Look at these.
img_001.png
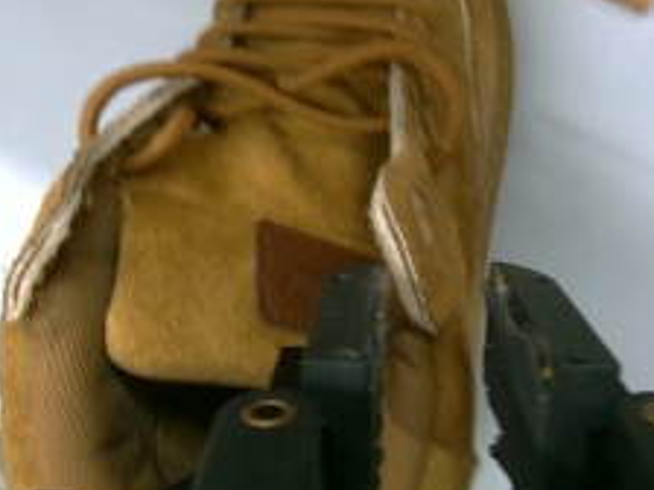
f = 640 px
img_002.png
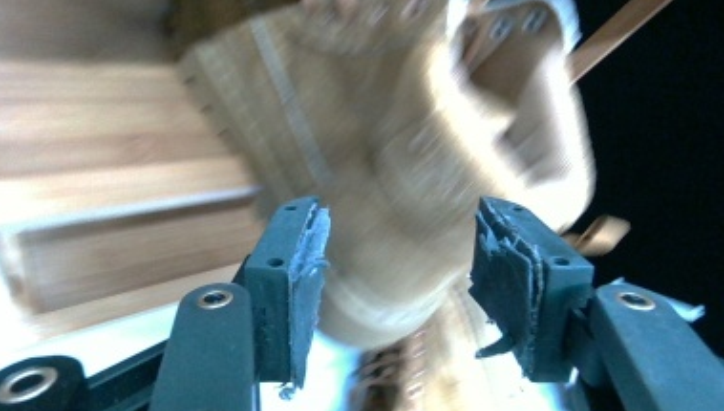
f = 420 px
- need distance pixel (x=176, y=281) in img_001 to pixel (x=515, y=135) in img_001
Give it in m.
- 0.16 m.
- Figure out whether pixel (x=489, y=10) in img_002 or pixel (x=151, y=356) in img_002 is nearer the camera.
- Pixel (x=151, y=356) in img_002.
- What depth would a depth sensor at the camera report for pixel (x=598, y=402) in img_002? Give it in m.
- 0.07 m.
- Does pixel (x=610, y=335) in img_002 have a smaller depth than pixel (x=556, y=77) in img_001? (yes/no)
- Yes.
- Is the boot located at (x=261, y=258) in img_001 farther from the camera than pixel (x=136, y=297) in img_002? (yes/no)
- No.
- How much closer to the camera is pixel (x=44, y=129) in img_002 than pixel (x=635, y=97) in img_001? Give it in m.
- 0.05 m.
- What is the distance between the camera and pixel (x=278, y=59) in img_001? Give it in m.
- 0.17 m.
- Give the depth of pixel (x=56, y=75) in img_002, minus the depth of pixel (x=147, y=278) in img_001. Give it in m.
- 0.07 m.
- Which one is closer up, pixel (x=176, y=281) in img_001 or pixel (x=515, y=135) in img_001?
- Pixel (x=176, y=281) in img_001.
